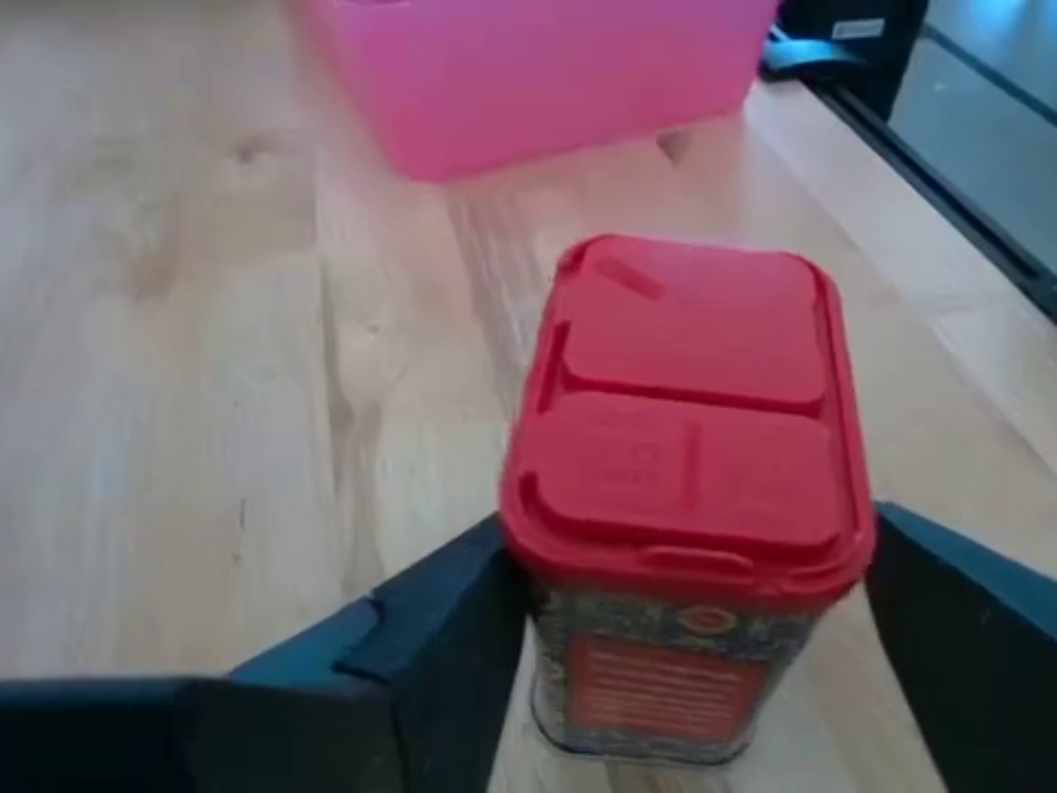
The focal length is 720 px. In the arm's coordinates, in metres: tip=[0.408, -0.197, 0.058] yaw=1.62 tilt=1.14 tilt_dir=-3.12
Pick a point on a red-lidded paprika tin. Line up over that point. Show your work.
Red-lidded paprika tin: at (688, 492)
Going straight down, the gripper lands at: (693, 528)
Offset right in the picture ≈ -0.005 m
Offset up in the picture ≈ -0.012 m (measured in the arm's xy plane; from this camera angle, the point appears above the landing spot)
Picture right, in the arm's axes = (cos(yaw), sin(yaw)) = (cos(1.62), sin(1.62)) = (-0.049, 0.999)
Picture up, in the arm's axes = (-sin(yaw), cos(yaw)) = (-0.999, -0.049)
Move = offset right · picture right + offset up · picture up = -0.005 · (-0.049, 0.999) + (-0.012) · (-0.999, -0.049) = (0.012, -0.004) m
Target = tip + move = (0.408, -0.197) + (0.012, -0.004) = (0.420, -0.201) m
Length of the move = √(0.012² + (-0.004)²) = 0.013 m
Lined up already (within 0.02 m)? 0.013 < 0.02, so yes
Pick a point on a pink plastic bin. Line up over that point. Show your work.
Pink plastic bin: at (492, 80)
Going straight down, the gripper lands at: (693, 528)
Offset right in the picture ≈ -0.058 m
Offset up in the picture ≈ 0.196 m
Picture right, in the arm's axes = (cos(yaw), sin(yaw)) = (cos(1.62), sin(1.62)) = (-0.049, 0.999)
Picture up, in the arm's axes = (-sin(yaw), cos(yaw)) = (-0.999, -0.049)
Move = offset right · picture right + offset up · picture up = -0.058 · (-0.049, 0.999) + 0.196 · (-0.999, -0.049) = (-0.193, -0.068) m
Target = tip + move = (0.408, -0.197) + (-0.193, -0.068) = (0.215, -0.265) m
Length of the move = √((-0.193)² + (-0.068)²) = 0.205 m
Lined up already (within 0.02 m)? 0.205 ≥ 0.02, so no
